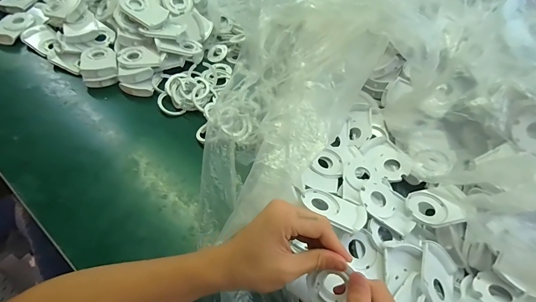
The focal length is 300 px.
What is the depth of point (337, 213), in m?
0.384
